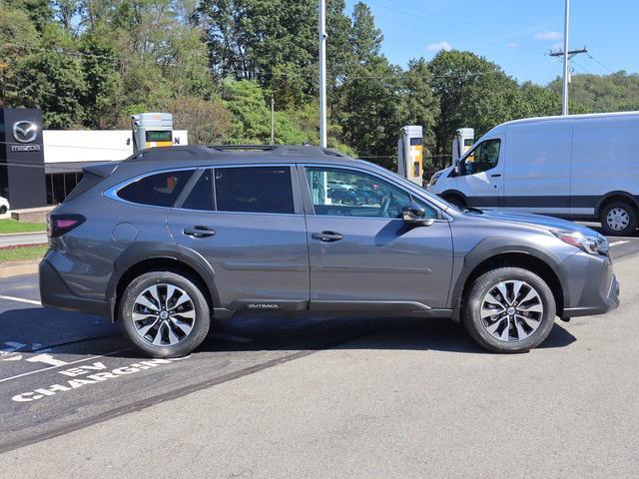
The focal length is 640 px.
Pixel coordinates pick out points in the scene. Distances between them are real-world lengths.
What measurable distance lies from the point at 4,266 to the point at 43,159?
101ft

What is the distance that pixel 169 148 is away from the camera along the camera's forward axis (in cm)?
592

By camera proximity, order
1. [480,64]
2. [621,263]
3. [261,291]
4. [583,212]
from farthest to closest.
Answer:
[480,64] > [583,212] > [621,263] > [261,291]

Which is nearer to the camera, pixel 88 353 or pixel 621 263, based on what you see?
pixel 88 353

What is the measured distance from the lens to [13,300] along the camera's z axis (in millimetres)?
8219

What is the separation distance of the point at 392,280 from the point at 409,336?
3.28 ft

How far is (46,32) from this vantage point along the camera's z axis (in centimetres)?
5250

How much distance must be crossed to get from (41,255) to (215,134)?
127ft

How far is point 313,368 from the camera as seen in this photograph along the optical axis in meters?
5.19

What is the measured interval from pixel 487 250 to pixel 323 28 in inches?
553

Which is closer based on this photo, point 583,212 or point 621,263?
point 621,263

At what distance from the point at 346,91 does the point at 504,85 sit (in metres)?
16.5

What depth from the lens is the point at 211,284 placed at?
5398 millimetres

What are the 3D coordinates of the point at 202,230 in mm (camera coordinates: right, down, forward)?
(-992, -80, 5375)

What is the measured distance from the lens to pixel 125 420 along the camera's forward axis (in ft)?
13.7

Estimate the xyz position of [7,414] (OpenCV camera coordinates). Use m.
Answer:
(-2.12, 1.19, 4.33)

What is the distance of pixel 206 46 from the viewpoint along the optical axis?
64875mm

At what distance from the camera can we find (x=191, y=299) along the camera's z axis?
5422 mm

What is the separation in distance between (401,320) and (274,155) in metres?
2.34

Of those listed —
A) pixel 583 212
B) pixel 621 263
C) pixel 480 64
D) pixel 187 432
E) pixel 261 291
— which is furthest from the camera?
pixel 480 64

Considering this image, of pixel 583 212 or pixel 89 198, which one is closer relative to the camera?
pixel 89 198

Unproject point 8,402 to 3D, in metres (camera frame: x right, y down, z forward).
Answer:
(-2.23, 1.17, 4.55)

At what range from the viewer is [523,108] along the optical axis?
217 feet
